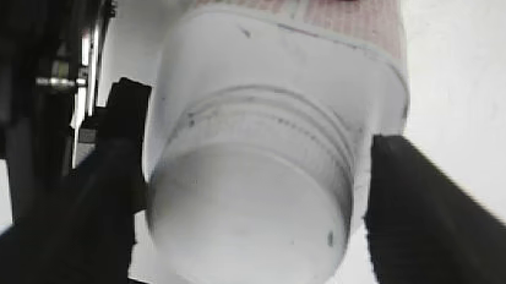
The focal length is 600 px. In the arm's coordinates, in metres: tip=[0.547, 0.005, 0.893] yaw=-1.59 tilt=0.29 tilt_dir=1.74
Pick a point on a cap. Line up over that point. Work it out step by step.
Cap: pixel (249, 213)
Where the gripper would land: (252, 181)
Error right in the picture ≈ 0.004 m
Error up in the picture ≈ 0.006 m (as if seen from straight overhead; perspective puts the point's pixel below the landing spot)
Picture right, in the arm's axes = (cos(yaw), sin(yaw)) = (cos(-1.59), sin(-1.59)) = (-0.019, -1.000)
Picture up, in the arm's axes = (-sin(yaw), cos(yaw)) = (1.000, -0.019)
Move = error right * picture right + error up * picture up = 0.004 * (-0.019, -1.000) + 0.006 * (1.000, -0.019) = (0.006, -0.004) m
Target = tip + move = (0.547, 0.005) + (0.006, -0.004) = (0.553, 0.001) m
Distance to move = sqrt(0.006^2 + (-0.004)^2) = 0.007 m
Lined up to begin with (within 0.02 m)? 0.007 < 0.02, so yes
